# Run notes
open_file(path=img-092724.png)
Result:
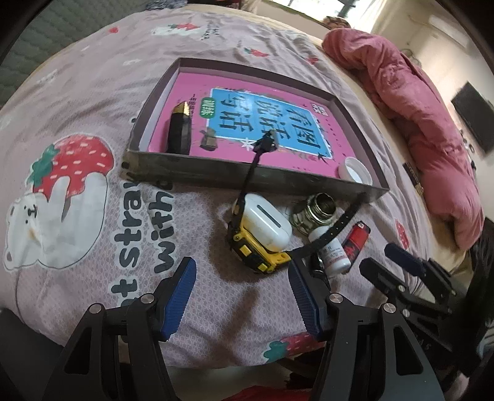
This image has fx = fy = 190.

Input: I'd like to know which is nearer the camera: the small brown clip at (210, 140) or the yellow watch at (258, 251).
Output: Of the yellow watch at (258, 251) and the small brown clip at (210, 140), the one nearer the lens is the yellow watch.
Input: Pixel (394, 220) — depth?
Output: The camera is separated from pixel (394, 220) by 22.3 centimetres.
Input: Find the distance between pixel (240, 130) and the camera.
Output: The depth of pixel (240, 130) is 20.8 centimetres.
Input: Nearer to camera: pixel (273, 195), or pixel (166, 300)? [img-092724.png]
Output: When pixel (273, 195) and pixel (166, 300) are compared by distance to the camera, the closer is pixel (166, 300).
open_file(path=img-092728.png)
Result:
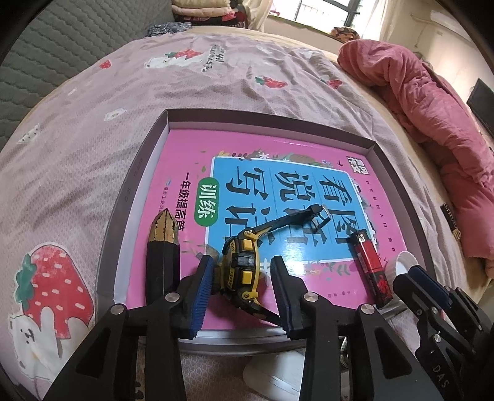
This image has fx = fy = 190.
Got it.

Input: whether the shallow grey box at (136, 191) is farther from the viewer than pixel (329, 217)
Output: no
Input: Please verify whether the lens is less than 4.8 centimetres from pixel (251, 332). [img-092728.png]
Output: no
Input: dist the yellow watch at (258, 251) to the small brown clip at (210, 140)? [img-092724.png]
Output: The straight-line distance between the yellow watch at (258, 251) and the small brown clip at (210, 140) is 12.7 centimetres.
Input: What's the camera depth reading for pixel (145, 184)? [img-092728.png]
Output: Relative to the camera, pixel (145, 184) sits at a depth of 15.7 centimetres.
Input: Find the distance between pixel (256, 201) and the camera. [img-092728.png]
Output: Pixel (256, 201) has a depth from the camera of 17.2 centimetres.
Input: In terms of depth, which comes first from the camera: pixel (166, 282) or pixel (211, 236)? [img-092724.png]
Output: The nearer to the camera, of pixel (166, 282) and pixel (211, 236), is pixel (166, 282).
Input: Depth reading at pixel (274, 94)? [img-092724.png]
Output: The camera is separated from pixel (274, 94) by 27.6 centimetres.
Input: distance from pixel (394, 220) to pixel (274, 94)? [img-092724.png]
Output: A straight line from pixel (394, 220) to pixel (274, 94) would be 27.9 centimetres long.
